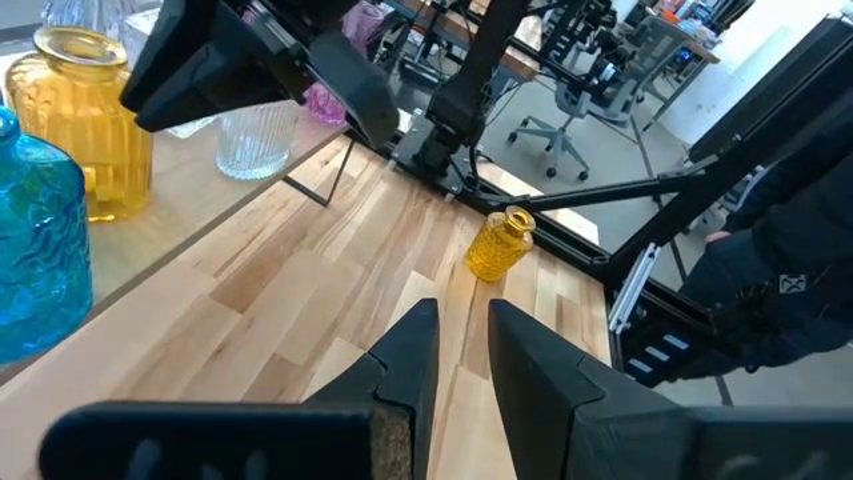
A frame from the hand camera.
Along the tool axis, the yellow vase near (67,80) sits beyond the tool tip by 133 millimetres.
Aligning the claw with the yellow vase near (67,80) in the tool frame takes 193 millimetres to the left and 59 millimetres up.
